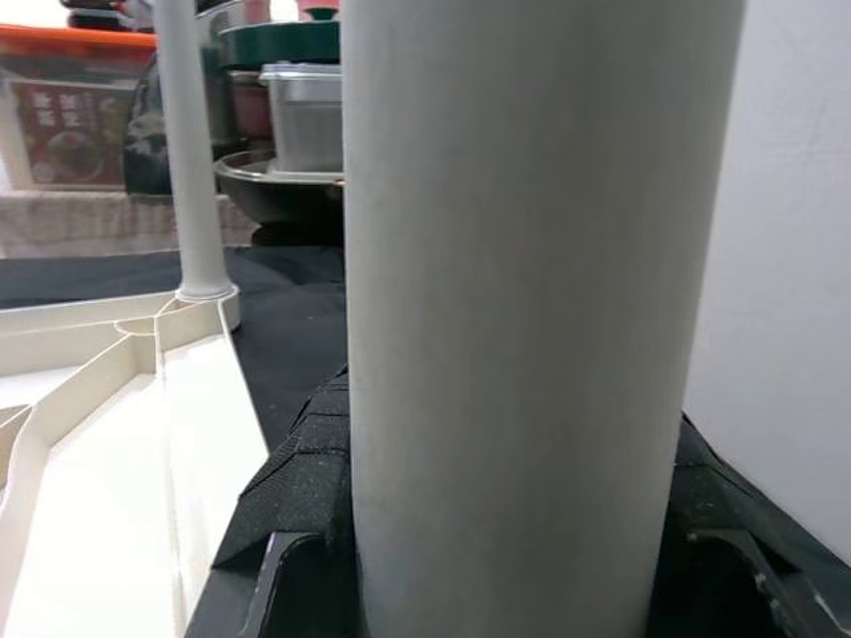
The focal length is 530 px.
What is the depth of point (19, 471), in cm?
27.3
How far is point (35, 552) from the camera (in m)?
0.247
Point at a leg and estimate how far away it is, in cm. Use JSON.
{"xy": [532, 306], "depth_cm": 5.4}
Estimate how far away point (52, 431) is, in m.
0.319
